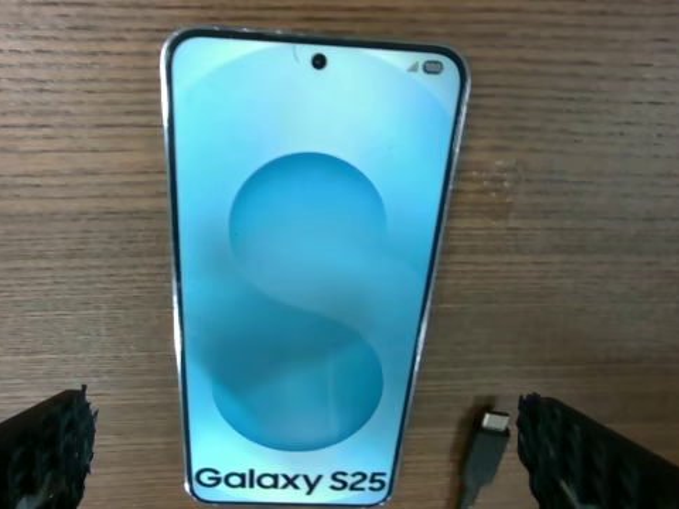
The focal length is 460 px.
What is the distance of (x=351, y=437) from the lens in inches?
5.73

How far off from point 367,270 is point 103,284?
7.4cm

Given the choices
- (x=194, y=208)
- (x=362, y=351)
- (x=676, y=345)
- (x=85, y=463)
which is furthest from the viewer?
(x=676, y=345)

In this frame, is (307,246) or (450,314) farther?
(450,314)

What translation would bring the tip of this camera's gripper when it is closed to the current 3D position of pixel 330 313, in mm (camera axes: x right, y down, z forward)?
(3, -18, 33)

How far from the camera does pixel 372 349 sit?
0.439 ft

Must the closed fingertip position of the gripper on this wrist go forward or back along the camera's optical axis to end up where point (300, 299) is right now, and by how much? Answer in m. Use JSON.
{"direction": "forward", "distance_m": 0.030}

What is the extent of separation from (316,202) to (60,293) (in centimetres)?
7.8

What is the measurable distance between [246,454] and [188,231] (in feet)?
0.250

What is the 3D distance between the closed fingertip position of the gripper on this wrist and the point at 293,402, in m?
0.045

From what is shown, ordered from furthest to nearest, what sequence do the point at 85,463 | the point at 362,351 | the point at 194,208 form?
the point at 362,351 > the point at 194,208 > the point at 85,463

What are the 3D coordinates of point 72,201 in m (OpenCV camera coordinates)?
(-0.070, -0.014, 0.116)

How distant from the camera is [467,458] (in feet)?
0.529

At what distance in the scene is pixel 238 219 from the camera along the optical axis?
4.52 inches

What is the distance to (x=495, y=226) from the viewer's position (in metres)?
0.133

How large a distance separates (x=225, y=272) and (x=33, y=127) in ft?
0.194

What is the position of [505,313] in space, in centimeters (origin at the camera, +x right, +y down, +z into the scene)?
(5.1, 1.8, 14.5)

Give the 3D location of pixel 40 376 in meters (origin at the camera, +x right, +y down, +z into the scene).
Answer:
(-0.092, 0.037, 0.134)

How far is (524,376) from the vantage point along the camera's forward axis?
0.155m

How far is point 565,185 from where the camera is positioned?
131mm

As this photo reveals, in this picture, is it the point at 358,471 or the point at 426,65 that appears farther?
the point at 358,471

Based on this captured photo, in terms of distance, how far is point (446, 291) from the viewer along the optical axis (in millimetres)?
139

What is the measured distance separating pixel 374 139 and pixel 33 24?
0.272 ft

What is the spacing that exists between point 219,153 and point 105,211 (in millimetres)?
37

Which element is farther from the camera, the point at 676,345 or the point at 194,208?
the point at 676,345

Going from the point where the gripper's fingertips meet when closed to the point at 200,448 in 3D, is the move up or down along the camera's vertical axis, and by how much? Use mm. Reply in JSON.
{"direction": "down", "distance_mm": 28}

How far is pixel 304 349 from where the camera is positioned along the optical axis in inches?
5.17
